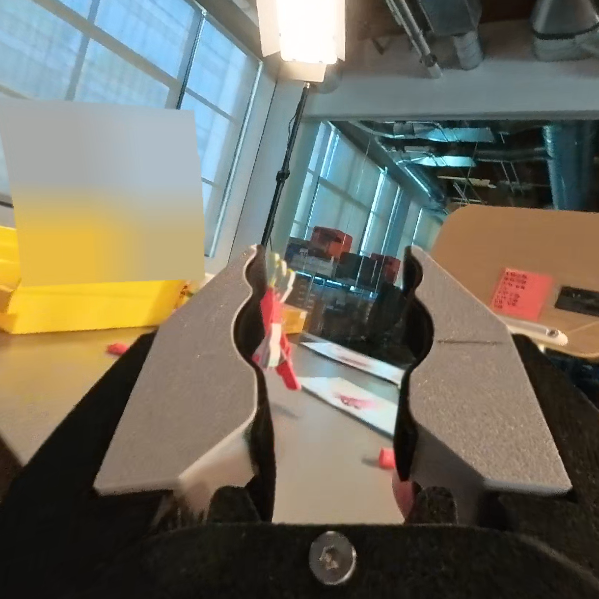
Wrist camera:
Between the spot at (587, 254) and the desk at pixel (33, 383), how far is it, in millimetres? about 722 mm
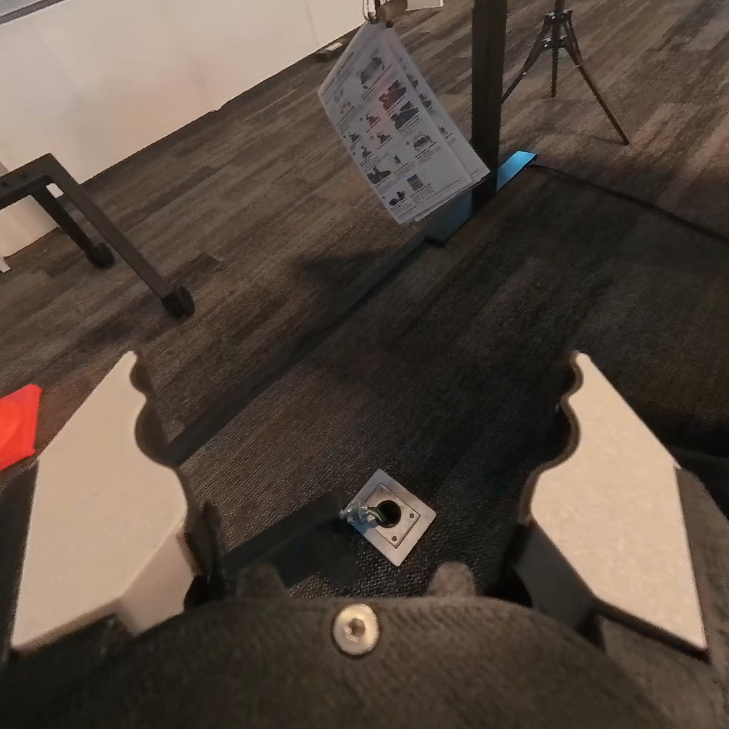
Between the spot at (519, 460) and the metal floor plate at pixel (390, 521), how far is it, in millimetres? about 290 mm
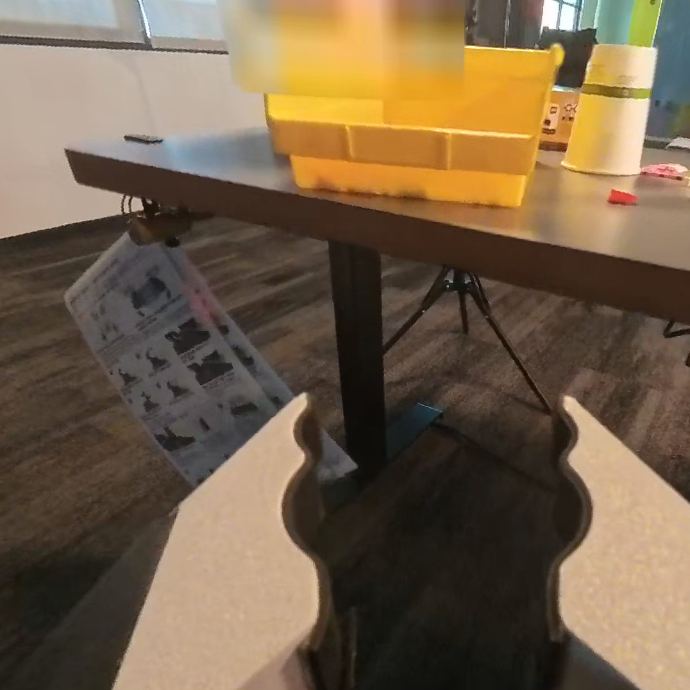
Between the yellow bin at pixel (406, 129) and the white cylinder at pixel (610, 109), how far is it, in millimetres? about 293 mm
